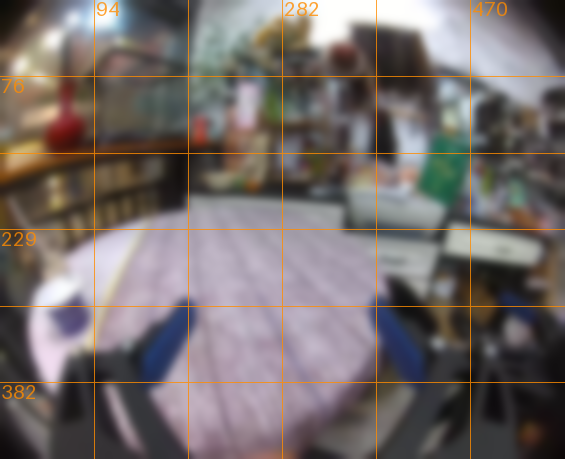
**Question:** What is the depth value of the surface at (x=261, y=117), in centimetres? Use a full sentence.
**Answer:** The range from the camera to the surface at (x=261, y=117) is 96.8 cm.

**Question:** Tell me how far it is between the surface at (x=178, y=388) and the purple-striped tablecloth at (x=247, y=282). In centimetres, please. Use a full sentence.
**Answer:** A string stretched from the surface at (x=178, y=388) to the purple-striped tablecloth at (x=247, y=282) would measure 20.5 cm.

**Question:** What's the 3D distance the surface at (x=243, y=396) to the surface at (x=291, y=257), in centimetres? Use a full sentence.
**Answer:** Measured point to point, the surface at (x=243, y=396) and the surface at (x=291, y=257) are 29.7 cm apart.

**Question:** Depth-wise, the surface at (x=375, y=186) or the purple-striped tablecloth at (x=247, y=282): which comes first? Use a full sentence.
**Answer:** Of the purple-striped tablecloth at (x=247, y=282) and the surface at (x=375, y=186), the one nearer the lens is the purple-striped tablecloth at (x=247, y=282).

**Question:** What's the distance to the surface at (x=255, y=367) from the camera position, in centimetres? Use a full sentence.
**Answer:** The range from the camera to the surface at (x=255, y=367) is 18.7 cm.

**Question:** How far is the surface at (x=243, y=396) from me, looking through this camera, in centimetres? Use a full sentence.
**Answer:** The surface at (x=243, y=396) appears at a camera distance of 15.4 cm.

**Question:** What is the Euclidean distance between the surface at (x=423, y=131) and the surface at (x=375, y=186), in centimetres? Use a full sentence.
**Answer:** The segment joining the surface at (x=423, y=131) and the surface at (x=375, y=186) has a length of 54.2 cm.

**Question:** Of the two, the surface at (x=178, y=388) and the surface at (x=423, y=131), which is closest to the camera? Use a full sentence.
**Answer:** Of the two, the surface at (x=178, y=388) and the surface at (x=423, y=131), the one nearest the camera is the surface at (x=178, y=388).

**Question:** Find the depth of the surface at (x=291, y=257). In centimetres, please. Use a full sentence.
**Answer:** The image puts the surface at (x=291, y=257) at a depth of 42.7 cm.

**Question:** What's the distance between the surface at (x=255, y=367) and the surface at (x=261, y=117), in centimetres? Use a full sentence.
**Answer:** The surface at (x=261, y=117) lies at a distance from the surface at (x=255, y=367) of about 107.3 cm.

